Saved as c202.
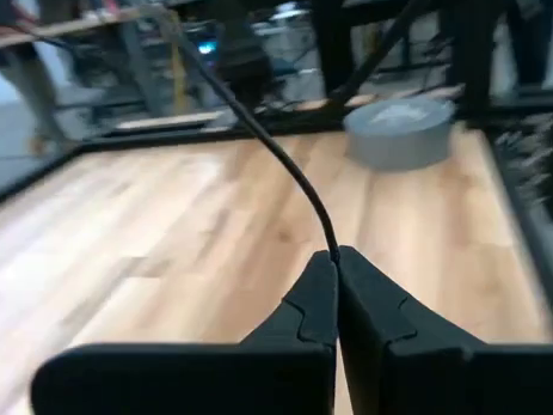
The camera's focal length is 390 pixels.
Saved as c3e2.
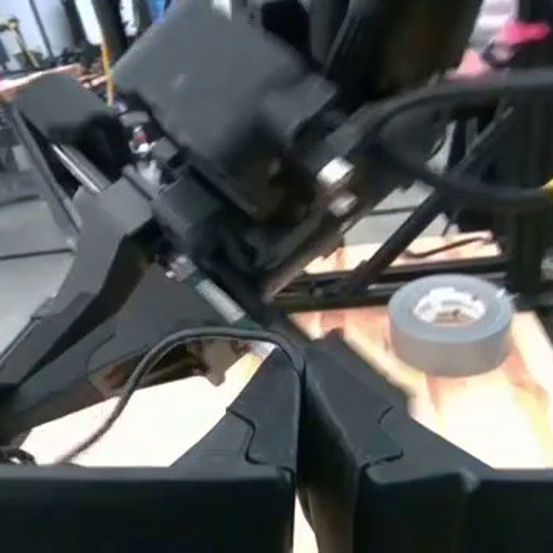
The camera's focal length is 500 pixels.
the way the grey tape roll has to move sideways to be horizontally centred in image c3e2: left.
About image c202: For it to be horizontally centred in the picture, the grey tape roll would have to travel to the left.
